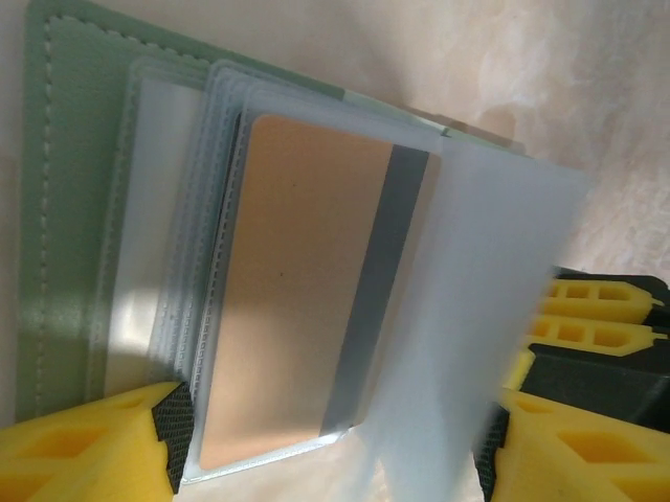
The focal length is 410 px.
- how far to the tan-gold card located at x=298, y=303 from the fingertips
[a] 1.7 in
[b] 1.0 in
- [b]
